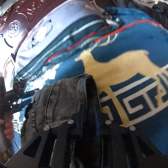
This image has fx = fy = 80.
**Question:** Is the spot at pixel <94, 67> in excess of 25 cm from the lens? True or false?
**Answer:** False.

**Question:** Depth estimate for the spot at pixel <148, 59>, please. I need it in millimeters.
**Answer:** I'd say 108 mm.

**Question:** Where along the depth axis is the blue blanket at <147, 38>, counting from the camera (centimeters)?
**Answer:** It's about 12.1 cm away.

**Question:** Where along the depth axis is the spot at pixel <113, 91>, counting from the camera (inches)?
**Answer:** 5.0 in from the camera.

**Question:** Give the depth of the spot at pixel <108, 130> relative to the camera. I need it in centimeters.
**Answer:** I'd estimate 6.5 cm.

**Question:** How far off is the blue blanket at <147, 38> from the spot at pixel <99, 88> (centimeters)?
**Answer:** Looks like 17.1 cm.

